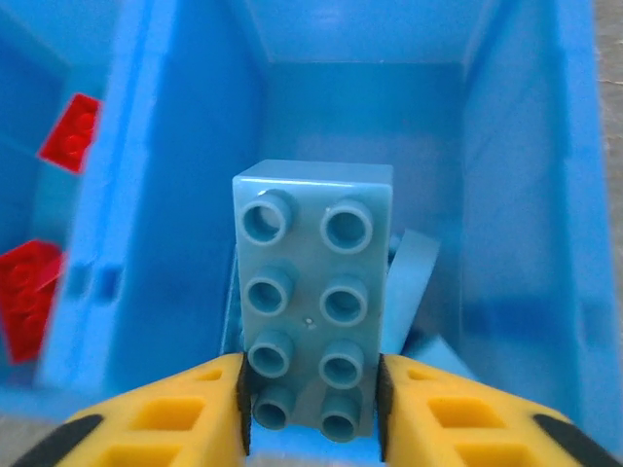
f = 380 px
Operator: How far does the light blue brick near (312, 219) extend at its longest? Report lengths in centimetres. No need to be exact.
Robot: 6 centimetres.
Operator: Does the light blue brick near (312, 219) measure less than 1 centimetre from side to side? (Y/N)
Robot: N.
